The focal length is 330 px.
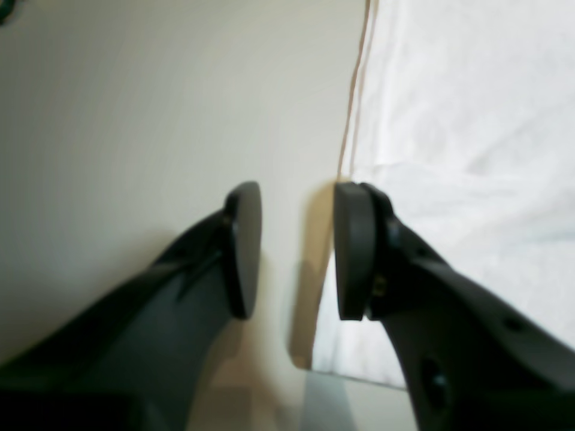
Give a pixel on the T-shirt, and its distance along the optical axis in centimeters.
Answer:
(514, 149), 15.8 centimeters

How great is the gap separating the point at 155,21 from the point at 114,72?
0.187 ft

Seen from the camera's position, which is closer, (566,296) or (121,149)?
(566,296)

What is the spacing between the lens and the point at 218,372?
0.595ft

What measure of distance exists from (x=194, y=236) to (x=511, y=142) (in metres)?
0.161

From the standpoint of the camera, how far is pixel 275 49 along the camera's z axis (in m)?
0.232

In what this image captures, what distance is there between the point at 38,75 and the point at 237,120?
0.243 metres

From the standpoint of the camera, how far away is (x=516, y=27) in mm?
174

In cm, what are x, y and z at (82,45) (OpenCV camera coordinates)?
(-19.3, -16.0, 31.7)

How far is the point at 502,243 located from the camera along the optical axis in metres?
0.149

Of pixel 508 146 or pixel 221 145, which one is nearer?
pixel 508 146

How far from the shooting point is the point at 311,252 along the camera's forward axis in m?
0.181

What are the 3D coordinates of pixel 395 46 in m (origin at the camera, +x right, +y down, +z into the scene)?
(0.067, -0.104, 0.198)

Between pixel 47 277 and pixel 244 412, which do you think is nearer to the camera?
pixel 244 412

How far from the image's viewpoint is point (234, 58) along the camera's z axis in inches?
9.59

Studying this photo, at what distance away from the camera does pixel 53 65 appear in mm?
324

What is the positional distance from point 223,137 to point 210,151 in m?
0.013

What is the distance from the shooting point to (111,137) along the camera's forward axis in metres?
0.267
